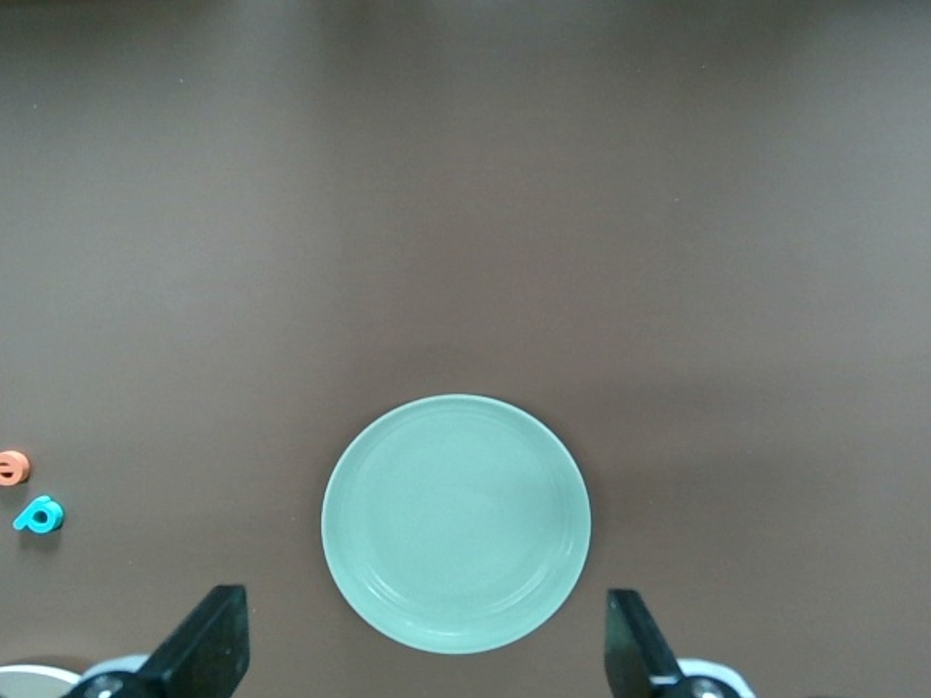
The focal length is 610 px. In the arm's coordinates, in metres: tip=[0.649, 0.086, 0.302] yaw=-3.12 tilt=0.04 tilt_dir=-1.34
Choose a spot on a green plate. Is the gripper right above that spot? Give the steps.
Green plate: at (456, 523)
Going straight down, the gripper lands at: (458, 428)
Offset right in the image ≈ -0.003 m
Offset up in the image ≈ -0.076 m
Image right, in the arm's axes = (cos(yaw), sin(yaw)) = (cos(-3.12), sin(-3.12)) = (-1.000, -0.022)
Image up, in the arm's axes = (-sin(yaw), cos(yaw)) = (0.022, -1.000)
Move = offset right * image right + offset up * image up = -0.003 * (-1.000, -0.022) + (-0.076) * (0.022, -1.000) = (0.001, 0.076) m
Goal = tip + move = (0.649, 0.086) + (0.001, 0.076) = (0.650, 0.162) m
Length of the move = sqrt(0.001^2 + 0.076^2) = 0.076 m
Lined up (within 0.02 m)? 0.076 >= 0.02, so no
